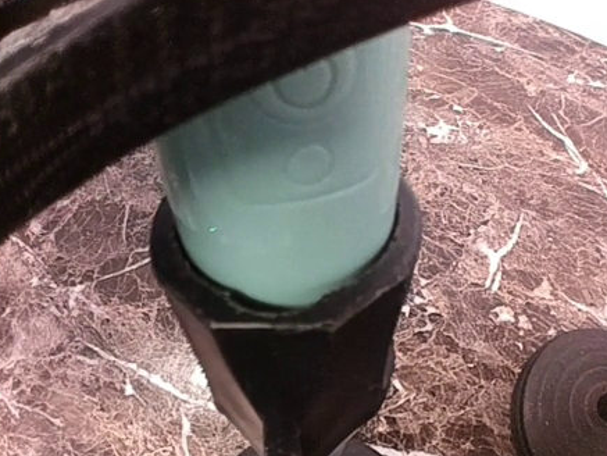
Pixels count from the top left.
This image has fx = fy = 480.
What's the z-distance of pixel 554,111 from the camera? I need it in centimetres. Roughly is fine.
38 centimetres
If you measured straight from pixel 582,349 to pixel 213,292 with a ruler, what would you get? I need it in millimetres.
266 millimetres
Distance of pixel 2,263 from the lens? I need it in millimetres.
334 millimetres
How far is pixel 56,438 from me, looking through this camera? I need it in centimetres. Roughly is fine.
25 centimetres
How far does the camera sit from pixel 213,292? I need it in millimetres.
62 millimetres
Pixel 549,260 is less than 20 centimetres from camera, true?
No
